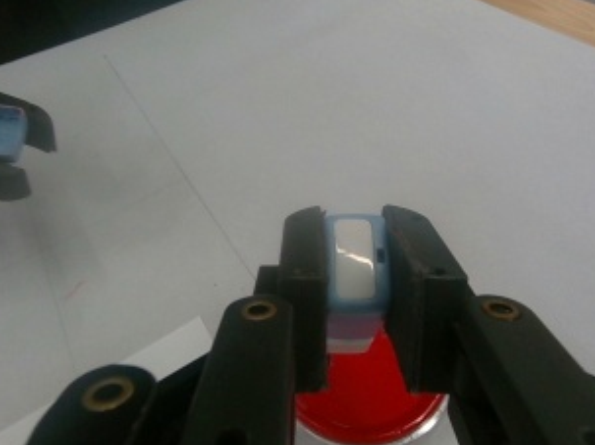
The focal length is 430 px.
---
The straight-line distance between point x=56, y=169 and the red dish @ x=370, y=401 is 254mm.
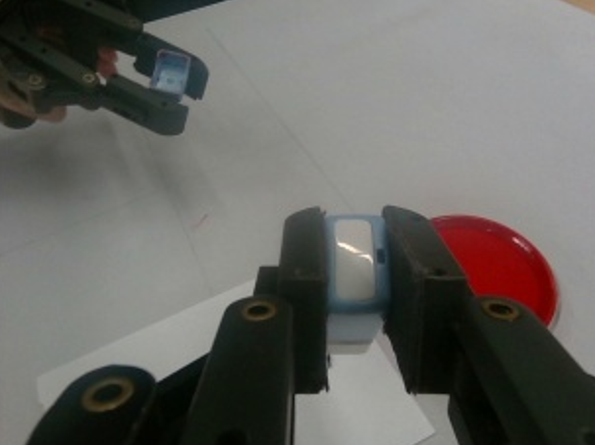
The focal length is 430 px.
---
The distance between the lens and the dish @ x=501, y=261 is 201mm.
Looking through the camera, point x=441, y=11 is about 390mm away.
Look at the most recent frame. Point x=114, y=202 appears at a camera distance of 275mm.
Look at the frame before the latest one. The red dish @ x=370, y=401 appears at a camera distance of 162mm.
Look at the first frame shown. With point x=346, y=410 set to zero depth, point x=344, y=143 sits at 112mm.
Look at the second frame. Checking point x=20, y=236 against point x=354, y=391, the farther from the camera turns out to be point x=20, y=236.
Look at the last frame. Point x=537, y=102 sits 293mm from the camera.
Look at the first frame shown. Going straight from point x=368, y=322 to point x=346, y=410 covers 86mm.
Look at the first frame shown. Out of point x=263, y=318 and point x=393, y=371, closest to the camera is point x=263, y=318.
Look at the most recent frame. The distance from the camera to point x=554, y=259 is 213mm.
